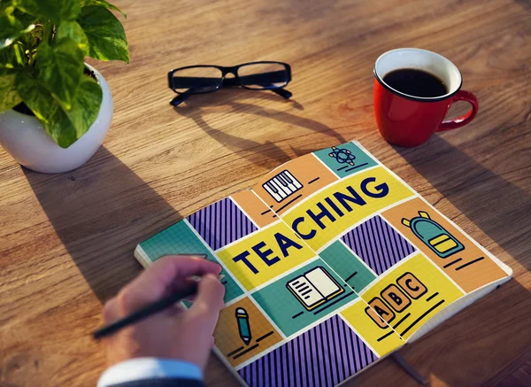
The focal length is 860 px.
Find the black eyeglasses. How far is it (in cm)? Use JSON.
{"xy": [241, 78], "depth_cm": 102.2}
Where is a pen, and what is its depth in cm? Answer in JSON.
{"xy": [149, 309], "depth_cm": 72.2}
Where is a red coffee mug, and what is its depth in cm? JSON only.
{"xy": [413, 108], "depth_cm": 91.6}
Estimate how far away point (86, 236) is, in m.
0.860
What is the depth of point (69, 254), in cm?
84.6
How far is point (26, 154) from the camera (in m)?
0.855
